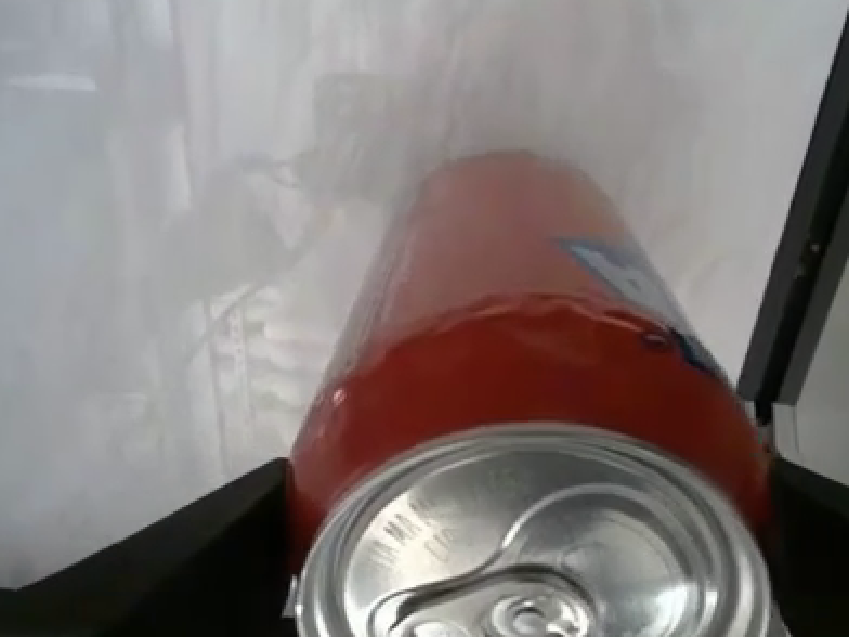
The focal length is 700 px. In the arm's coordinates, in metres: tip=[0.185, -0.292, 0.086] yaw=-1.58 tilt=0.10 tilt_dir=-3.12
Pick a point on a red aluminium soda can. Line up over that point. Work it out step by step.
Red aluminium soda can: at (529, 495)
Where the gripper would land: (521, 486)
Offset right in the image ≈ -0.001 m
Offset up in the image ≈ 0.013 m
Image right, in the arm's axes = (cos(yaw), sin(yaw)) = (cos(-1.58), sin(-1.58)) = (-0.009, -1.000)
Image up, in the arm's axes = (-sin(yaw), cos(yaw)) = (1.000, -0.009)
Move = offset right * image right + offset up * image up = -0.001 * (-0.009, -1.000) + 0.013 * (1.000, -0.009) = (0.013, 0.001) m
New position = tip + move = (0.185, -0.292) + (0.013, 0.001) = (0.198, -0.291) m
Distance to move = sqrt(0.013^2 + 0.001^2) = 0.013 m
Lined up to begin with (within 0.02 m)? 0.013 < 0.02, so yes
